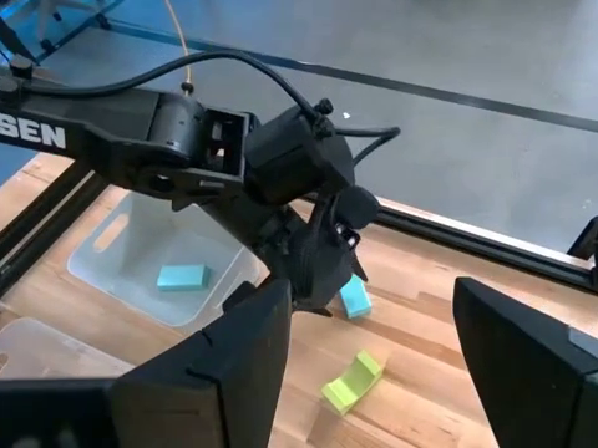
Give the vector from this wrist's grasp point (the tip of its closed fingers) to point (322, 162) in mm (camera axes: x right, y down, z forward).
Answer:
(-4, -64, 192)

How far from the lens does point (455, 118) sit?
1.824 m

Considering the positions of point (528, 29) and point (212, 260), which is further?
point (528, 29)

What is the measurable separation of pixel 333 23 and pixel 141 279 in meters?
2.342

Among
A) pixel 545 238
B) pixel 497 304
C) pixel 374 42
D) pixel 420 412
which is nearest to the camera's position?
pixel 497 304

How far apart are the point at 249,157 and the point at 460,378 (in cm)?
31.9

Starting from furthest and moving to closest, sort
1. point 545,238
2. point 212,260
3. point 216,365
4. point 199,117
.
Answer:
point 545,238
point 212,260
point 199,117
point 216,365

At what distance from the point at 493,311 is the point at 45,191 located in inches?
29.66

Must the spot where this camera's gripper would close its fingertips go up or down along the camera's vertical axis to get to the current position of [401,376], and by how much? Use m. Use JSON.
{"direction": "down", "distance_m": 0.148}

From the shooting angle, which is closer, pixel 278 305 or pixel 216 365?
pixel 216 365

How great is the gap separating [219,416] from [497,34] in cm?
258.7

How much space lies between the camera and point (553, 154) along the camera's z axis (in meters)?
1.599

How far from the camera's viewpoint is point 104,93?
28.7 centimetres

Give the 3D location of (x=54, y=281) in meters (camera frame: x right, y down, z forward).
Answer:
(-0.339, 0.081, 0.597)

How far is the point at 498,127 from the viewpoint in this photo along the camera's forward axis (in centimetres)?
174.3

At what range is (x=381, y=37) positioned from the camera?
7.521 feet

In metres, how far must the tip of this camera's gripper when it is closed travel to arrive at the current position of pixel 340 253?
0.246

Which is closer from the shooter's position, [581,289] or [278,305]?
[278,305]

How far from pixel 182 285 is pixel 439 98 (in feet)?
5.778

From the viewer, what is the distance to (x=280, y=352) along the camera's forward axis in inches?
3.62

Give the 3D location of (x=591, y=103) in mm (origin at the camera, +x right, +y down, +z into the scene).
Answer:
(1345, -555, 1723)

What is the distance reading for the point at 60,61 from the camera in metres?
2.744

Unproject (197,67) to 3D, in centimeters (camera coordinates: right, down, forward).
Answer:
(-58.8, -91.7, 243.5)

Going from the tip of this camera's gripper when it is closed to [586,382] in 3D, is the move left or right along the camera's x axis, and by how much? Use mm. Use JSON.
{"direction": "right", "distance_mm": 20}

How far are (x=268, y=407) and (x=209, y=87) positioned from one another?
240.6 centimetres

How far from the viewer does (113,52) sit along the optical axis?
2.702 meters

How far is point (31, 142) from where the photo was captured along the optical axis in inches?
11.27
